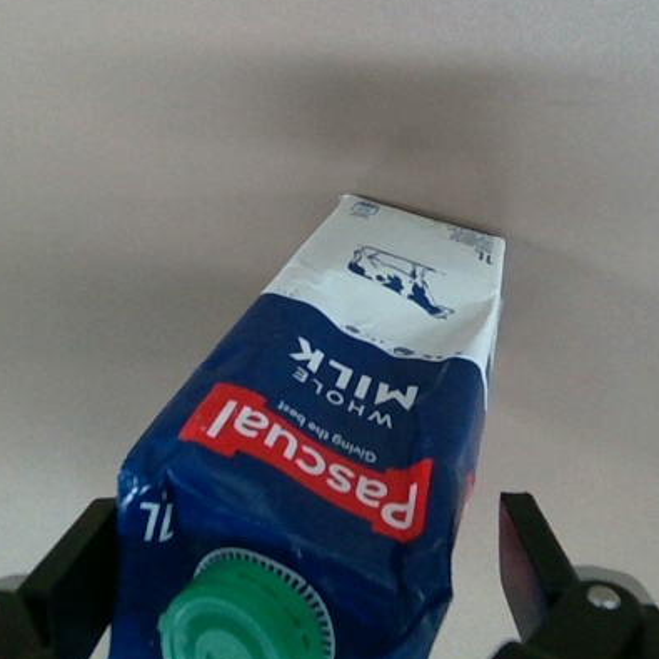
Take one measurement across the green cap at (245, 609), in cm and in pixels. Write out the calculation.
True span ≈ 3.0 cm
Opposite edges: (167, 609), (322, 609)
Span in pixels = 322 − 167 = 155 px
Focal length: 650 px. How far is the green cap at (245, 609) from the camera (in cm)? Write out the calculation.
Depth = focal length × true span / span in pixels = 650 × 3.0 / 155 = 12.6 cm
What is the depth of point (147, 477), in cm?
12.6
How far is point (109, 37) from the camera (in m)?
0.289
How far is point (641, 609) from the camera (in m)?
0.102
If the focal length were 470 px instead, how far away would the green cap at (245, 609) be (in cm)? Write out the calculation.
Depth = focal length × true span / span in pixels = 470 × 3.0 / 155 = 9.1 cm
